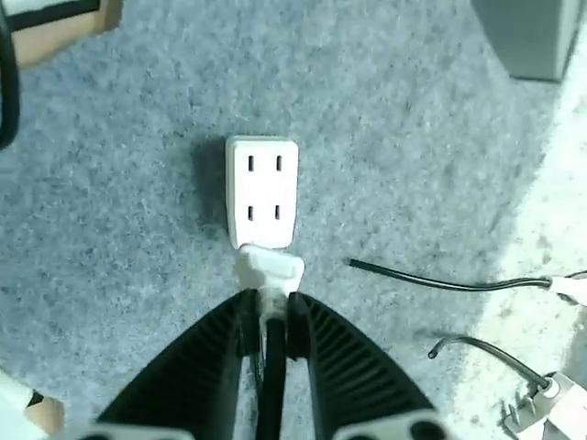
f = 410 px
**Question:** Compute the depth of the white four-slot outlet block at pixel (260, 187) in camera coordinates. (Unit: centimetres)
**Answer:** 17.7

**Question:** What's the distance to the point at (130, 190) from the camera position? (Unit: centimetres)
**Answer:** 18.2

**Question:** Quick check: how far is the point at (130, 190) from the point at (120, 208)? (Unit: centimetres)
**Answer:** 0.9

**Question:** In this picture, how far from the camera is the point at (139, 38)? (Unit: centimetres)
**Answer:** 16.9

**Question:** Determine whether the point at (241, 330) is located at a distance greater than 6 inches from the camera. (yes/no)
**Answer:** no

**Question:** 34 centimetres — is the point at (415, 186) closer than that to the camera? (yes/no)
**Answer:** yes

